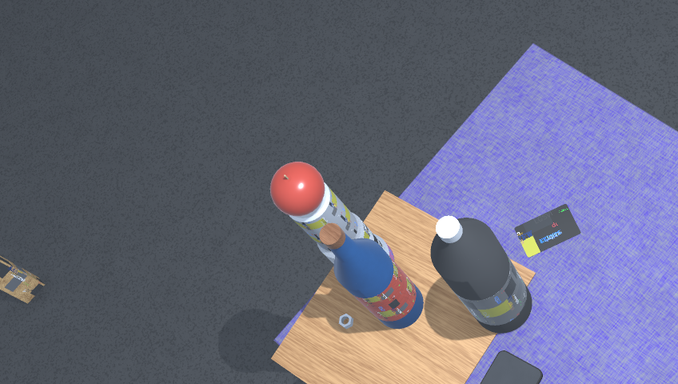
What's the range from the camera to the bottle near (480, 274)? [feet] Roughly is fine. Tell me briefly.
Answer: 5 ft, roughly.
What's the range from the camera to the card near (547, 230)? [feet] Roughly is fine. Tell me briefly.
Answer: 5 ft, roughly.
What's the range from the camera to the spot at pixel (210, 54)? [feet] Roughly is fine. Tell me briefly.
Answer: 9 ft, roughly.
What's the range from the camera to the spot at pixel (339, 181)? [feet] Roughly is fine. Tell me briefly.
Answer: 8 ft, roughly.
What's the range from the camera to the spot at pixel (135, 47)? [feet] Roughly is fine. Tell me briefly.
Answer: 10 ft, roughly.
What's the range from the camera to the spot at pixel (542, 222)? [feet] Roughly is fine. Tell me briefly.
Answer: 5 ft, roughly.
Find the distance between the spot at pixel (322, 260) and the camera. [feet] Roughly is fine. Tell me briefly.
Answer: The depth is 8 ft.
